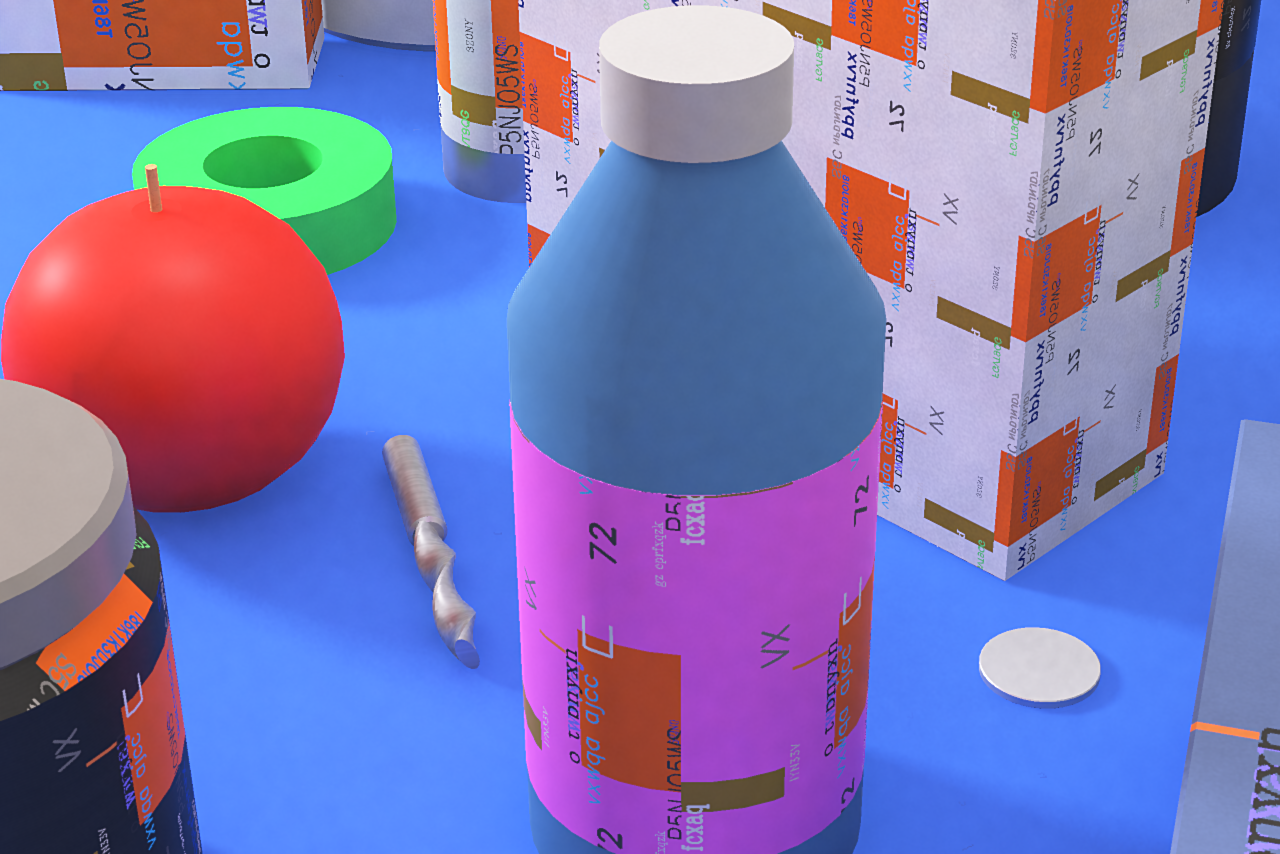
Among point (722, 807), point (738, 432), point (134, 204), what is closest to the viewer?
point (738, 432)

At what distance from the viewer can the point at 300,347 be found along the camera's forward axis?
515 millimetres

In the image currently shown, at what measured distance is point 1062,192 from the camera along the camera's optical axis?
1.548 ft

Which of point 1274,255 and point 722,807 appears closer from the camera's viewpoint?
point 722,807

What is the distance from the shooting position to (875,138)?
1.613 ft

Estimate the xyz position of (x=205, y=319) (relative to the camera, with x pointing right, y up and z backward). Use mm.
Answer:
(-90, 22, -501)

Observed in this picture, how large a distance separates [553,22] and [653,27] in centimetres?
17.8

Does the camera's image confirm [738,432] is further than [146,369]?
No

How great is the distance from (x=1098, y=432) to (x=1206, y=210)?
161 millimetres

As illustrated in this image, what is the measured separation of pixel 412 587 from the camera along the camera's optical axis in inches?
20.35

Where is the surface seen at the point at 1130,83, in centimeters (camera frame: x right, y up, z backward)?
(9.6, 6.7, -47.5)

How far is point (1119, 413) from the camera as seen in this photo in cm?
52.3

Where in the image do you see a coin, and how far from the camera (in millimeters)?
(1039, 668), 488 millimeters

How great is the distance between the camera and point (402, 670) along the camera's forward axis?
49.3cm

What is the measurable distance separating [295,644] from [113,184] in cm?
22.6

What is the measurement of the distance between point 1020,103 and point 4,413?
0.646 ft

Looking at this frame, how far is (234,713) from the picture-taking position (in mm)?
482

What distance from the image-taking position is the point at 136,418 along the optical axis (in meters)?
0.502
